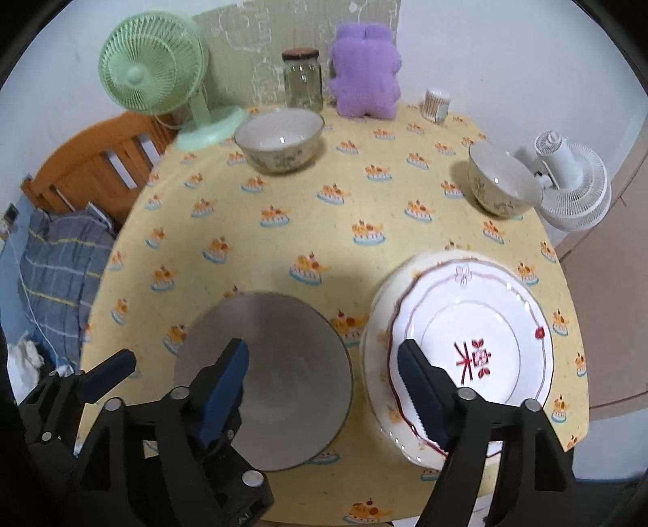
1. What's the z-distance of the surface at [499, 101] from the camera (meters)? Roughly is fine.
0.40 meters
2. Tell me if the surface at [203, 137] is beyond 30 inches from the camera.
no
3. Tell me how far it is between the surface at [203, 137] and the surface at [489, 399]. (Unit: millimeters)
582 millimeters
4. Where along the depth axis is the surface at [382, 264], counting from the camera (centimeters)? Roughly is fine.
26 centimeters
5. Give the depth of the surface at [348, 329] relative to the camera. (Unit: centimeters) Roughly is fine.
23 centimeters
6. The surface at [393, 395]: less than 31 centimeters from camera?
yes
